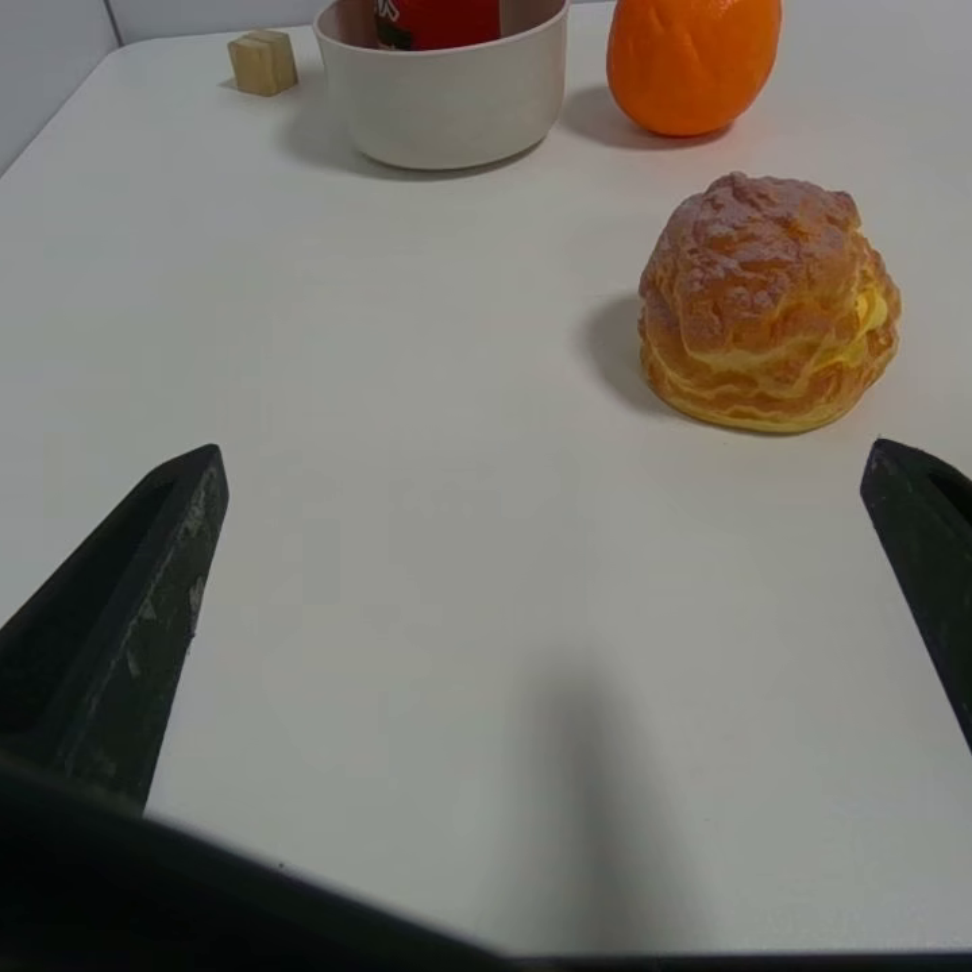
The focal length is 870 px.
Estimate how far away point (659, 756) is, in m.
0.186
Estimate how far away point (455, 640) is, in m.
0.212
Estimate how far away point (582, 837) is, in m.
0.176
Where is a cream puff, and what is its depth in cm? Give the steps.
Pixel: (771, 305)
Edges: (639, 287), (900, 322)
Apparent size = sqrt((900 - 639)**2 + (322 - 287)**2) = 263 px
Physical size ~ 7.2 cm
Distance from the camera = focal length * physical size / apparent size = 870 * 7.2 / 263 = 23.8 cm
